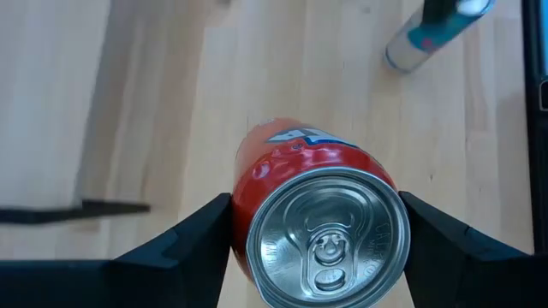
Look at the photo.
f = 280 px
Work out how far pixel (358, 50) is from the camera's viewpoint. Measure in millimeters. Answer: 394
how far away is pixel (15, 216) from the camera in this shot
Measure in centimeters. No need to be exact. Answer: 17
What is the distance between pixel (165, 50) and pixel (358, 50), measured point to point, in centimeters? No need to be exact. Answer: 27
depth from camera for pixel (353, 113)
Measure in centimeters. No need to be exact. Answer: 38
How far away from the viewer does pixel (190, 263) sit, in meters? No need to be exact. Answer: 0.07
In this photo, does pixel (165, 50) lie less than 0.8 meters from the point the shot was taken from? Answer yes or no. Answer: yes
